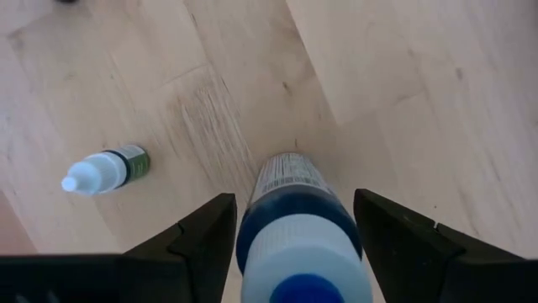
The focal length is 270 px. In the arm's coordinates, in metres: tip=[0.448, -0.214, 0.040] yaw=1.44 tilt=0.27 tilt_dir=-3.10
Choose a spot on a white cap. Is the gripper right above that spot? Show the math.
White cap: at (97, 173)
Spot straight below the gripper: (294, 198)
Gap right in the image: about -0.083 m
Gap up in the image: about 0.008 m
Image right, in the arm's axes = (cos(yaw), sin(yaw)) = (cos(1.44), sin(1.44)) = (0.130, 0.991)
Image up, in the arm's axes = (-sin(yaw), cos(yaw)) = (-0.991, 0.130)
Move = gap right * image right + gap up * image up = -0.083 * (0.130, 0.991) + 0.008 * (-0.991, 0.130) = (-0.019, -0.081) m
Target = tip + move = (0.448, -0.214) + (-0.019, -0.081) = (0.429, -0.295) m
Length of the move = sqrt((-0.019)^2 + (-0.081)^2) = 0.083 m
Lined up (within 0.02 m)? 0.083 >= 0.02, so no
